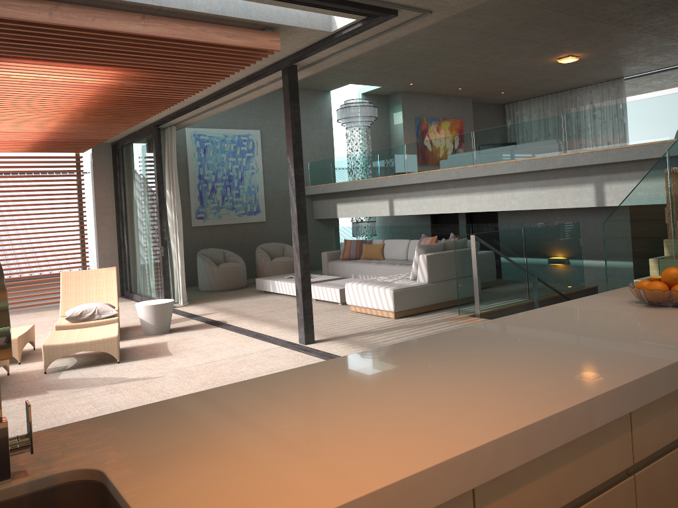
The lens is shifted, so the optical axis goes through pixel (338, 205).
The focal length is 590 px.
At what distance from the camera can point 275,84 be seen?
7093mm

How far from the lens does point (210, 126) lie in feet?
40.9

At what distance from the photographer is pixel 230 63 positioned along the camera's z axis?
525 centimetres

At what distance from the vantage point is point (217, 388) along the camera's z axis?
1.69 m

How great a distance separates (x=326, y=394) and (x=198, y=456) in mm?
439

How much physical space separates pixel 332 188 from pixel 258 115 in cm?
238

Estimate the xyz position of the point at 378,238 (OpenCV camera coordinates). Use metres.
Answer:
(0.86, 0.73, 12.76)

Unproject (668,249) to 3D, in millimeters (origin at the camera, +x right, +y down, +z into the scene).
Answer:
(3361, 457, 5971)

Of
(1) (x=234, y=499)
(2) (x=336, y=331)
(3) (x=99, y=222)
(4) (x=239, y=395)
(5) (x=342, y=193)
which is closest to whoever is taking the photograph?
(1) (x=234, y=499)

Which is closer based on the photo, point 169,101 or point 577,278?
point 169,101

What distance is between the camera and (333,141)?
14.3m

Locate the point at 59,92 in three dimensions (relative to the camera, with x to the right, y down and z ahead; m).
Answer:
(-2.85, -1.15, 5.97)

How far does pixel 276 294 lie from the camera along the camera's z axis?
33.0 feet

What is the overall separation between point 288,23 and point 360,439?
416 centimetres

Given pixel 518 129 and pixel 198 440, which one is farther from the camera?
pixel 518 129

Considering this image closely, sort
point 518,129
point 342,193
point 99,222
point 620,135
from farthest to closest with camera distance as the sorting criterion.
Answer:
point 342,193 → point 99,222 → point 518,129 → point 620,135

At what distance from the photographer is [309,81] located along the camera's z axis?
43.1 feet

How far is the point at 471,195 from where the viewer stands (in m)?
9.88

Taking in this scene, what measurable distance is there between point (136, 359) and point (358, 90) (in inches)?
407

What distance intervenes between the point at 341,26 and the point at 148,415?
161 inches

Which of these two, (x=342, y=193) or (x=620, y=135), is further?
(x=342, y=193)

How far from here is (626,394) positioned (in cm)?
151

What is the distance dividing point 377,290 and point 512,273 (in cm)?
189
